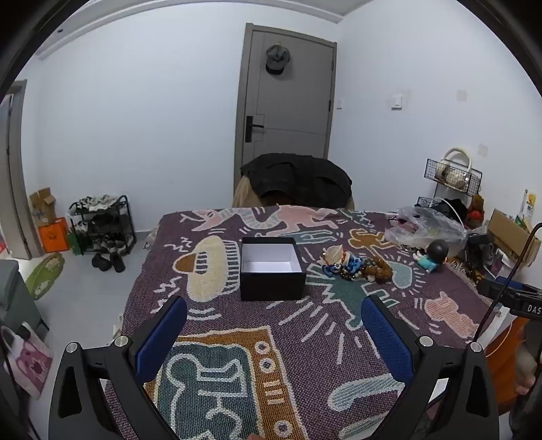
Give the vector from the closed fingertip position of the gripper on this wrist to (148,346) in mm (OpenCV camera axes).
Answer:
(-47, 8, -70)

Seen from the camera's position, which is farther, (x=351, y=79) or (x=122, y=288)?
(x=351, y=79)

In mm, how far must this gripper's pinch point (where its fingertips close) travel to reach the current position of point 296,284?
208

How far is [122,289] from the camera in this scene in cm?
121.0

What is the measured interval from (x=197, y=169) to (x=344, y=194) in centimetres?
132.5

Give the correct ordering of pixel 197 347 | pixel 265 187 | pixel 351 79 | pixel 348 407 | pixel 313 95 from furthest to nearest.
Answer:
pixel 313 95, pixel 351 79, pixel 265 187, pixel 197 347, pixel 348 407

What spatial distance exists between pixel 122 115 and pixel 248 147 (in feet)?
3.99

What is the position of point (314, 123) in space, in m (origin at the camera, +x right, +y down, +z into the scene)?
(0.393, -1.050, 1.727)

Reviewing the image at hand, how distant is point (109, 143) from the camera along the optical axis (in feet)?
4.21

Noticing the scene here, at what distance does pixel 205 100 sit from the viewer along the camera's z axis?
139.8cm

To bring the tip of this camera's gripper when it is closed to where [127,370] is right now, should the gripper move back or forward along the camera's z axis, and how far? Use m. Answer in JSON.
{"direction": "back", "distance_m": 0.086}

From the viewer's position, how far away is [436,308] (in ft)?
1.04

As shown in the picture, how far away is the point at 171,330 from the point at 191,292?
28.2 centimetres

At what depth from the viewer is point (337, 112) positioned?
163.0cm

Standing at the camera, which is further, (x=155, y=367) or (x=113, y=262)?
(x=113, y=262)

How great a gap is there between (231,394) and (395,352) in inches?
8.32

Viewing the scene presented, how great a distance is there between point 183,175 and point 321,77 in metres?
1.57

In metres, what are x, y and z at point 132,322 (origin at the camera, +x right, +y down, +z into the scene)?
(-0.210, 0.130, 0.240)

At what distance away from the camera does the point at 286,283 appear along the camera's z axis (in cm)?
32.7

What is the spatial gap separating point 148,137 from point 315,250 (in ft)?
5.59

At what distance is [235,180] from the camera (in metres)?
1.81

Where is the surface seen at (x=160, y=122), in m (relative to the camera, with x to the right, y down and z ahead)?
(-0.944, -0.945, 1.373)

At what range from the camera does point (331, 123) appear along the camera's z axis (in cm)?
174.0

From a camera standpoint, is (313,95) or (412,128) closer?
(412,128)

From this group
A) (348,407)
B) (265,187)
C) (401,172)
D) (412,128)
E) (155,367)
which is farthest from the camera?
(401,172)

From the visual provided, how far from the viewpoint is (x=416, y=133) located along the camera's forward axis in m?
0.88

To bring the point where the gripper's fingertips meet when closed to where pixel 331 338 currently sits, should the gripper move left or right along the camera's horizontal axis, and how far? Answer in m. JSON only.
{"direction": "right", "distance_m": 0.087}
